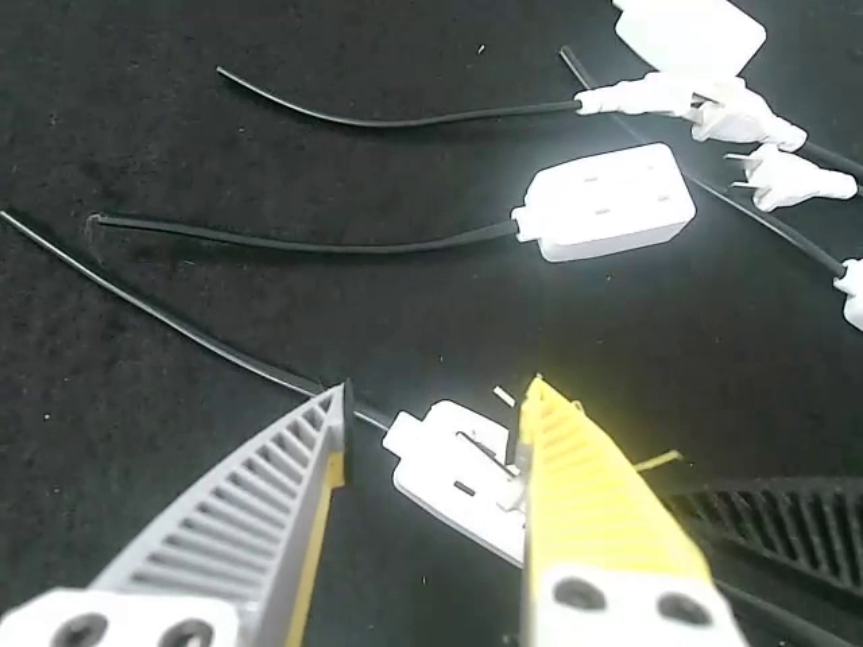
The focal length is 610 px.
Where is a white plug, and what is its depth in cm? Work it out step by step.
Pixel: (850, 283)
Edge pixels: (848, 260), (848, 320)
Size in pixels = 320 - 260 = 60 px
Actual size: about 2.1 cm
Depth = focal length * actual size / size in pixels = 610 * 2.1 / 60 = 21.4 cm
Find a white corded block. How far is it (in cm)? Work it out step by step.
Pixel: (622, 201)
Edge pixels: (518, 222), (685, 187)
Size in pixels = sqrt((685 - 518)^2 + (222 - 187)^2) = 171 px
Actual size: about 5.5 cm
Depth = focal length * actual size / size in pixels = 610 * 5.5 / 171 = 19.6 cm
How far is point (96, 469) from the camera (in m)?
0.170
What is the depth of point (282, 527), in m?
0.086
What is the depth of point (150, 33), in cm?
21.2
